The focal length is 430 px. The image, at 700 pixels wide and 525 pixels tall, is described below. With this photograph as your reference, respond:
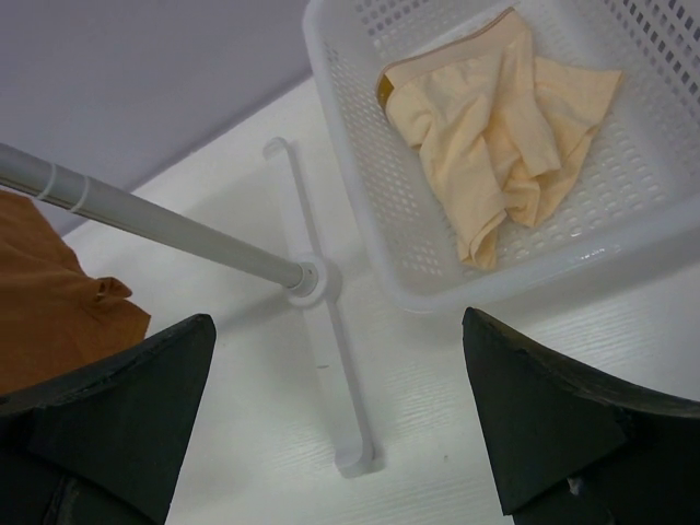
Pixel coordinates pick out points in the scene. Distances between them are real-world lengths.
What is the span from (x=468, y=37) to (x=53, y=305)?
16.91 inches

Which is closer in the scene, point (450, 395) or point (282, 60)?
point (450, 395)

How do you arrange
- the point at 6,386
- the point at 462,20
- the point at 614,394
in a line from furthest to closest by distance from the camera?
the point at 462,20, the point at 6,386, the point at 614,394

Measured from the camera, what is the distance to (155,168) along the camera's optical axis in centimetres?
62.4

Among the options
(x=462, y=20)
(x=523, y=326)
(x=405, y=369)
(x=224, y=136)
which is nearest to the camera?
(x=523, y=326)

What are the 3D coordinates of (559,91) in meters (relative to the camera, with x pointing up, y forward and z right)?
(0.153, 0.375, 0.182)

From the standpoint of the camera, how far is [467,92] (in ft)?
1.235

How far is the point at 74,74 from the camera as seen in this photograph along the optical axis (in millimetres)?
472

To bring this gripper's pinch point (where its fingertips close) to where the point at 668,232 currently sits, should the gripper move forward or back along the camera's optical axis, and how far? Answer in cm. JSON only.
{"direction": "forward", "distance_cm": 9.5}

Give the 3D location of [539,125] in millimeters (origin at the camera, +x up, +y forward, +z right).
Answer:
(115, 353, 154)

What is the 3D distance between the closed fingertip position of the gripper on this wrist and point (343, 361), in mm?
265

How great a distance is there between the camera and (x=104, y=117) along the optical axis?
53.0 cm

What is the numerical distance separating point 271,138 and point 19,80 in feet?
0.900

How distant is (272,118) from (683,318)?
477 millimetres

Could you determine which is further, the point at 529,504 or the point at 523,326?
the point at 523,326

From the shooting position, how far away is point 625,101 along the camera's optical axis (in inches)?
14.35

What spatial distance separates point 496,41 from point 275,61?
0.834ft

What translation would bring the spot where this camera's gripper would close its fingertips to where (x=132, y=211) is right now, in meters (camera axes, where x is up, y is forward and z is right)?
(0.052, 0.116, -0.130)

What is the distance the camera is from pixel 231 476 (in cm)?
43.9

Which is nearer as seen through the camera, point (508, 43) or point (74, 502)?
point (74, 502)

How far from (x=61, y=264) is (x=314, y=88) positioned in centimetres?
34.8

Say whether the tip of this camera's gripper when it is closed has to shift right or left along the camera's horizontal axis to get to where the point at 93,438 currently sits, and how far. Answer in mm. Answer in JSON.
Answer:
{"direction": "left", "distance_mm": 44}

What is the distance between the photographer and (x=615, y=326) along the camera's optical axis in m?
0.330

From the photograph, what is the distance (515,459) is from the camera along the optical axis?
0.102 metres

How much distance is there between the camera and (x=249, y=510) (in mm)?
421

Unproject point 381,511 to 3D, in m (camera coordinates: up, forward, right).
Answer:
(-0.210, 0.367, 0.025)

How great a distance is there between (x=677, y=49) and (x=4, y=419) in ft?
1.400
